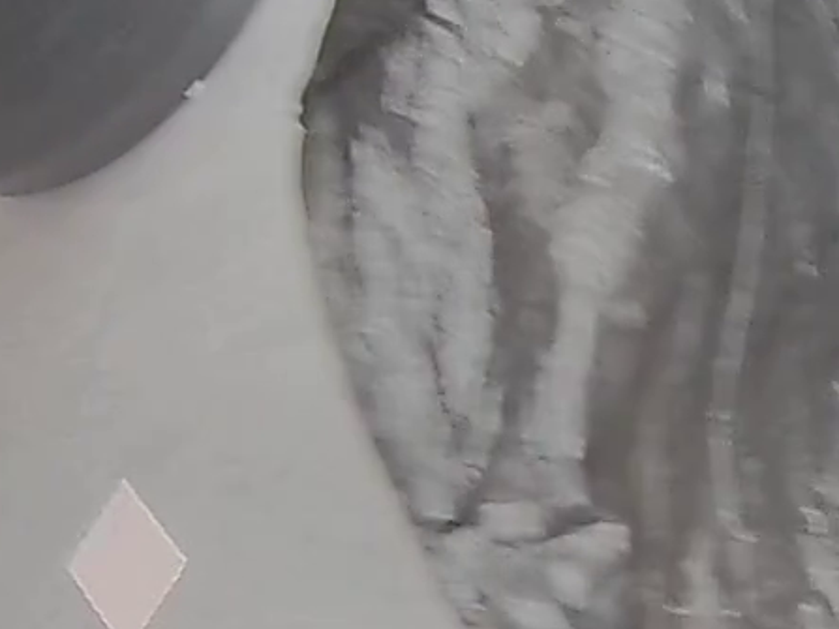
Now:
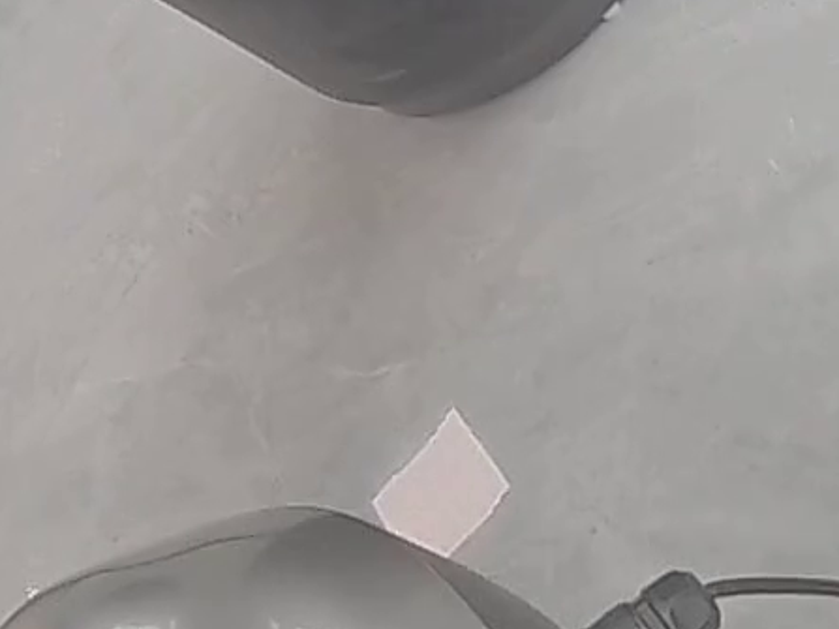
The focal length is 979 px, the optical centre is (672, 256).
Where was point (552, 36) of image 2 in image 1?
[133, 116]
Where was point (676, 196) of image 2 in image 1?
[246, 285]
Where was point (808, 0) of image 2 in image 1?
hidden
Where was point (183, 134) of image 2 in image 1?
out of view
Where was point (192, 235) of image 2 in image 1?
out of view
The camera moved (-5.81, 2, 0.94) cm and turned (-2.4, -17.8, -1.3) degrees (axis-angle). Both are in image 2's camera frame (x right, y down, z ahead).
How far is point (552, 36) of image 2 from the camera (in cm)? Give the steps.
Match in image 1: (133, 116)
Lens distortion: too large to triangulate
Estimated depth ≈ 52.1 cm
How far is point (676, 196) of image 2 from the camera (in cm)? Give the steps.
Match in image 1: (246, 285)
Lens distortion: too large to triangulate
Estimated depth ≈ 46.6 cm
